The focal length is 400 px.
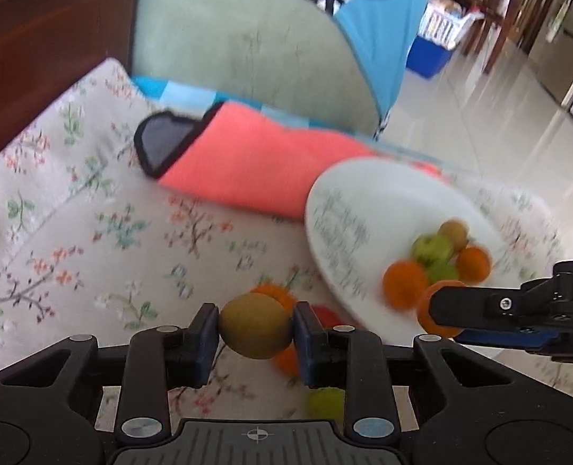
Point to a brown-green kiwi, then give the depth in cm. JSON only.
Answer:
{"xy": [256, 325], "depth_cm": 13.1}

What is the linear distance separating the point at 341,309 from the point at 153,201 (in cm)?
15.9

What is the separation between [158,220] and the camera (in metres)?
0.27

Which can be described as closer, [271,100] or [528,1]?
[271,100]

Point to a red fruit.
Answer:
(328, 316)

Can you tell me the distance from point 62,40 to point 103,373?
0.30m

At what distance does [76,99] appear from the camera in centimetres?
29.4

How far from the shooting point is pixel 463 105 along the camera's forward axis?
5.176ft

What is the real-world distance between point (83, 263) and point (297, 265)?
0.480ft

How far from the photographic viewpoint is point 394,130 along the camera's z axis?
120.9cm

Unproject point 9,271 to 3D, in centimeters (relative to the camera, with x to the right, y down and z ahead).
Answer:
(-17.9, 2.8, 21.1)

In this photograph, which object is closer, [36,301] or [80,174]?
[36,301]

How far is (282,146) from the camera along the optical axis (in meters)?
0.33

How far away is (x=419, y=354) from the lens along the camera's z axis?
0.09 meters

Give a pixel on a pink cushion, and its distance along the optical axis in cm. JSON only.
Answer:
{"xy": [259, 164], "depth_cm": 31.0}

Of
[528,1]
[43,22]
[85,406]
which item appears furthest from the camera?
[528,1]

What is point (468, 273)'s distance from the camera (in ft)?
0.96

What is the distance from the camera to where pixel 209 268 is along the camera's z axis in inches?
10.12

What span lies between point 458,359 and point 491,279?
0.26 m

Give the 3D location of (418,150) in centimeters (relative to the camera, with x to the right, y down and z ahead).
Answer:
(41.3, -25.0, 116.2)
